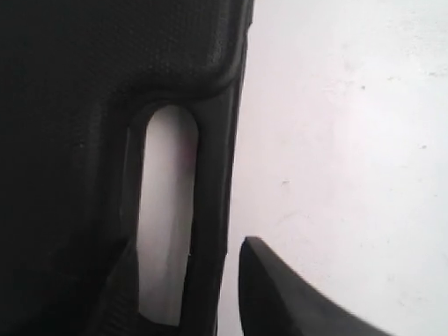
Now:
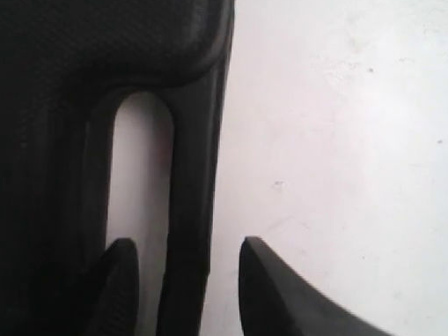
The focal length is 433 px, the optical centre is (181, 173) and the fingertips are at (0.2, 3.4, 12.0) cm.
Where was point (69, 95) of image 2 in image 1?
[116, 106]
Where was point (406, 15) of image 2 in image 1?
[392, 41]
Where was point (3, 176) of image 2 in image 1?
[61, 172]
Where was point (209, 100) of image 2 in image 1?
[227, 111]
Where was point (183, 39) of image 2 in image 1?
[207, 63]
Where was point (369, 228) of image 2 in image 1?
[364, 221]
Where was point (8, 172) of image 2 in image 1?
[65, 168]
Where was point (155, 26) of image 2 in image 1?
[185, 54]
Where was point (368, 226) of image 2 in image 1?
[363, 219]
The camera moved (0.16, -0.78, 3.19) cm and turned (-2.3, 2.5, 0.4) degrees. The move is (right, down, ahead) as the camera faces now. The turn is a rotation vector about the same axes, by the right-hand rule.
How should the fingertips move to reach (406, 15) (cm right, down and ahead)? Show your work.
Match in image 1: (392, 41)
Lens distortion: small
Without the rotation = (392, 41) rotated by (2.3, -2.5, -0.4) degrees = (371, 23)
Shift in x = 371 - 406 = -35 px
Pixels from centre = 371 - 181 = 190 px
Depth = (focal length * move right - pixels from centre * move ahead) / shift = (433 * 0.16 - 190 * 3.19) / (-35) = (69.28 - 606.1) / (-35) = -536.82 / (-35) = 15.3 cm
Right of the camera = (x - centre x) * depth / focal length = (406 - 181) * 15.3 / 433 = 8.0 cm
Down from the camera = (y - centre y) * depth / focal length = (15 - 173) * 15.3 / 433 = -5.6 cm
Offset = (right, down, depth) - fingertips = (8.0, -5.6, 15.3) - (0.2, 3.4, 12.0) = (7.8, -9.0, 3.3) cm
Is that point where the fingertips would close? no
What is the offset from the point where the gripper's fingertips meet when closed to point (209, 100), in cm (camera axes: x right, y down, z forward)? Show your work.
Match in image 1: (227, 111)
Lens distortion: small
Without the rotation = (227, 111) rotated by (2.3, -2.5, -0.4) degrees = (208, 93)
Shift in y = 93 - 100 = -7 px, too small to triangulate
Estimated depth ~ 12.4 cm
Right of the camera = (x - centre x) * depth / focal length = (209 - 181) * 12.4 / 433 = 0.8 cm
Down from the camera = (y - centre y) * depth / focal length = (100 - 173) * 12.4 / 433 = -2.1 cm
Offset = (right, down, depth) - fingertips = (0.8, -2.1, 12.4) - (0.2, 3.4, 12.0) = (0.6, -5.5, 0.4) cm
Is that point where the fingertips would close? no
